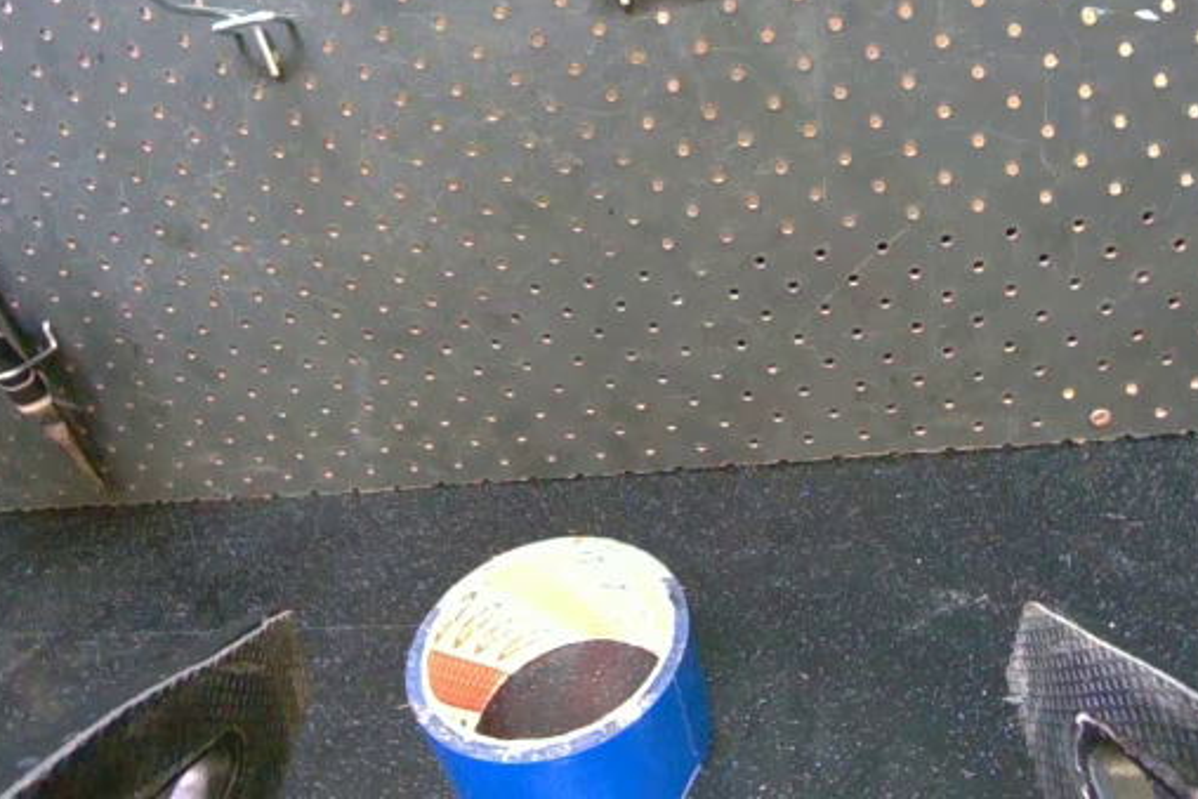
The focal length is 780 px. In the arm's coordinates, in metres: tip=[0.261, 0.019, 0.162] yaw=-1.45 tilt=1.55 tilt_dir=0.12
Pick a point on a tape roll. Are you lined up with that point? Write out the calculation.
Tape roll: pixel (557, 679)
Spot straight below the gripper: below the picture
Offset right in the picture ~ -0.067 m
Offset up in the picture ~ 0.122 m
Picture right, in the arm's axes = (cos(yaw), sin(yaw)) = (cos(-1.45), sin(-1.45)) = (0.121, -0.993)
Picture up, in the arm's axes = (-sin(yaw), cos(yaw)) = (0.993, 0.121)
Move = offset right * picture right + offset up * picture up = -0.067 * (0.121, -0.993) + 0.122 * (0.993, 0.121) = (0.113, 0.081) m
New position = tip + move = (0.261, 0.019) + (0.113, 0.081) = (0.374, 0.100) m
Distance to move = sqrt(0.113**2 + 0.081**2) = 0.139 m
Lined up (within 0.02 m)? 0.139 >= 0.02, so no
